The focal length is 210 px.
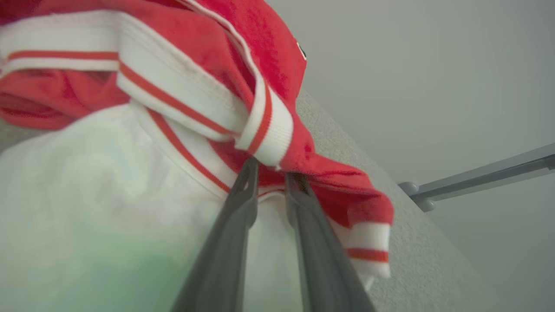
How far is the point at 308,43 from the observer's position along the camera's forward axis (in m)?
0.438

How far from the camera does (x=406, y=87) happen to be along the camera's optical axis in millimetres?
400

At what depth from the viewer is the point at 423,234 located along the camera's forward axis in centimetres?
23.3

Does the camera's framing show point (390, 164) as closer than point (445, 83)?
No

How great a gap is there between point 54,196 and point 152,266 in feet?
0.156

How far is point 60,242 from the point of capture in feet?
0.247

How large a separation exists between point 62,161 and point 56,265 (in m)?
0.040

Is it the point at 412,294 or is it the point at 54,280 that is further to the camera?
the point at 412,294

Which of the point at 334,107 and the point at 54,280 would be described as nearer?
the point at 54,280

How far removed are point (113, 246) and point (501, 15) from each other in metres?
0.502

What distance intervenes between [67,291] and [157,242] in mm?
33

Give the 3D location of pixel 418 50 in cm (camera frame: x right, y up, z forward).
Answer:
(24.7, 17.4, 35.7)

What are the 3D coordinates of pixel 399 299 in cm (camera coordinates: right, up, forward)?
(9.5, -11.6, 15.8)

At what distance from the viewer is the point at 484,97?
35.0 centimetres

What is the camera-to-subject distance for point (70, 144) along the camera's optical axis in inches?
3.30

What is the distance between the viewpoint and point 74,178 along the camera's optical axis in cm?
8.3

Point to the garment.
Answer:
(174, 99)

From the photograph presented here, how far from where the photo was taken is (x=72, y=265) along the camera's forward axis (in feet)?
0.242
